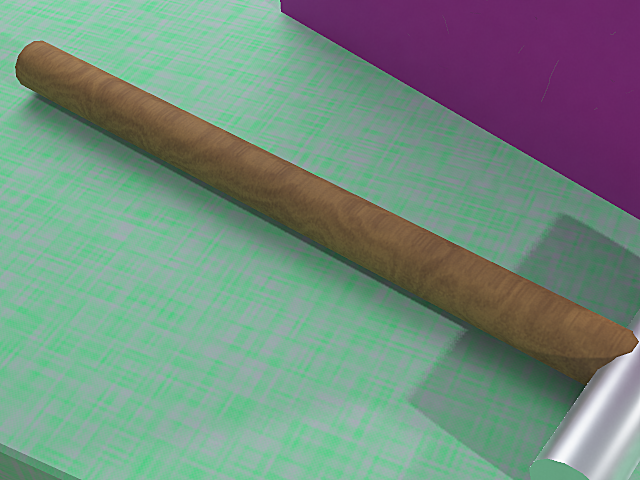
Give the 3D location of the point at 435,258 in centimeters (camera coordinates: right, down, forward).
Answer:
(4.3, 0.7, 34.9)

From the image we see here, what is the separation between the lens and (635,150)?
14.81 inches

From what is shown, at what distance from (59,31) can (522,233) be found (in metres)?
0.28

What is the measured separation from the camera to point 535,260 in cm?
38.0

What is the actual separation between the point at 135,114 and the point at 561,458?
0.24 m

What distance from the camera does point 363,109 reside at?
0.45 meters

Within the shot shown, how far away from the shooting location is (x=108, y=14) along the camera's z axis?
0.52 meters

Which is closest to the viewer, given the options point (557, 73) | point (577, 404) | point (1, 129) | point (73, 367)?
point (577, 404)

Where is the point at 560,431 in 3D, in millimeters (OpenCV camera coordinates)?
(77, 61, 299)

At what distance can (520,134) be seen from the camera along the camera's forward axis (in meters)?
0.42

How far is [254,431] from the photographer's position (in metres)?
0.33

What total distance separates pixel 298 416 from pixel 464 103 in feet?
0.60

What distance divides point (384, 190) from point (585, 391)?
0.454 ft

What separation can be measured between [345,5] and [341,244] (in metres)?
0.16

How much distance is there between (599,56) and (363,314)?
0.450ft

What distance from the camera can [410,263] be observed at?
352 mm

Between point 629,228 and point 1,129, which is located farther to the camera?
point 1,129

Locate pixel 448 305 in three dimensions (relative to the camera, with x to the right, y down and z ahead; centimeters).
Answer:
(4.8, 2.4, 34.7)

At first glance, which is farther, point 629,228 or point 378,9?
point 378,9

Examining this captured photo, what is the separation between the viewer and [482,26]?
40.5 cm

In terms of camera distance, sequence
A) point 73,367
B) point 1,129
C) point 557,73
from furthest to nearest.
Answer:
point 1,129 > point 557,73 > point 73,367

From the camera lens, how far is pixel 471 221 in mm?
397

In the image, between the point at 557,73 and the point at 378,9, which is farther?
the point at 378,9
